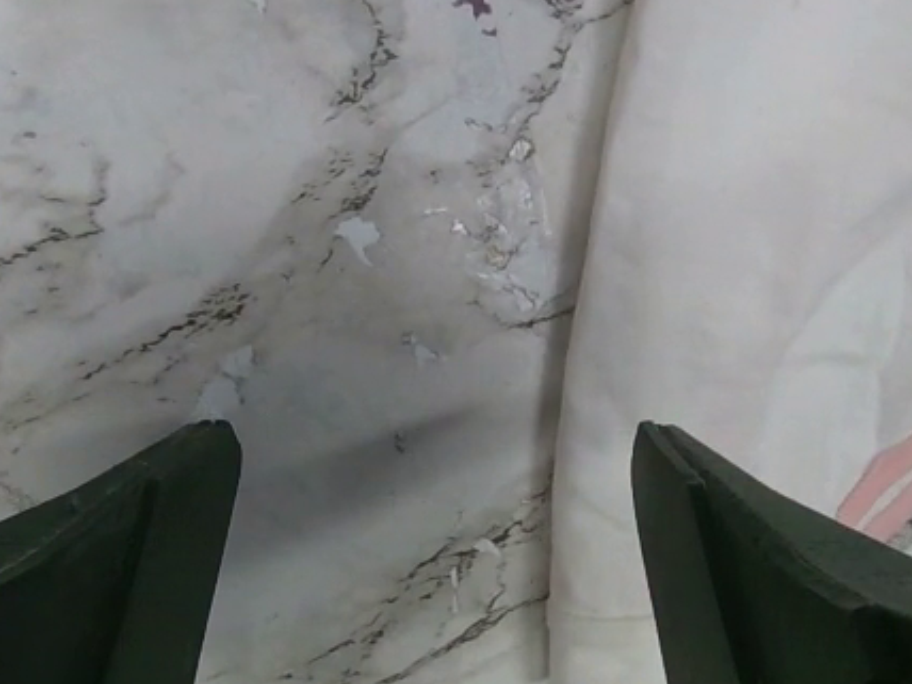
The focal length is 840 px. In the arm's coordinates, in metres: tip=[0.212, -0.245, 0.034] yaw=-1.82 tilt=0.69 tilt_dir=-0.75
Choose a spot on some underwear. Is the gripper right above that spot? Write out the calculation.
Underwear: pixel (847, 201)
Spot straight below the gripper: (397, 404)
Gap right in the picture ≈ 0.110 m
Gap up in the picture ≈ 0.036 m
Picture right, in the arm's axes = (cos(yaw), sin(yaw)) = (cos(-1.82), sin(-1.82)) = (-0.247, -0.969)
Picture up, in the arm's axes = (-sin(yaw), cos(yaw)) = (0.969, -0.247)
Move = gap right × picture right + gap up × picture up = 0.110 × (-0.247, -0.969) + 0.036 × (0.969, -0.247) = (0.008, -0.115) m
Goal = tip + move = (0.212, -0.245) + (0.008, -0.115) = (0.220, -0.360) m
Distance to move = √(0.008² + (-0.115)²) = 0.115 m
Lined up (within 0.02 m)? 0.115 ≥ 0.02, so no
